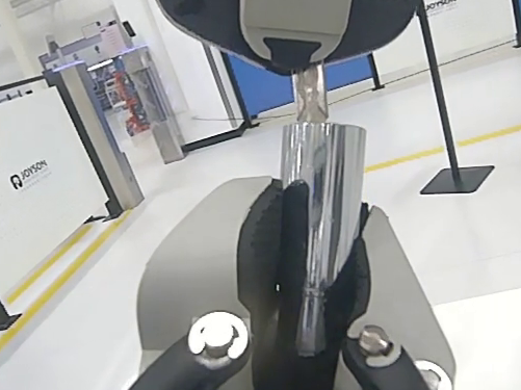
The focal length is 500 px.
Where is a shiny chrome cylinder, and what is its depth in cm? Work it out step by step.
Location: (323, 155)
Endpoints: (315, 353), (325, 121)
Size in pixels = sqrt((325 - 315)^2 + (353 - 121)^2) = 232 px
Actual size ≈ 4.9 cm
Distance from the camera = focal length * actual size / size in pixels = 500 * 4.9 / 232 = 10.6 cm
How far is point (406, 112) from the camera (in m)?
3.88
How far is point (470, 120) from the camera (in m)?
3.18
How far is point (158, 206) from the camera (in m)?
3.78
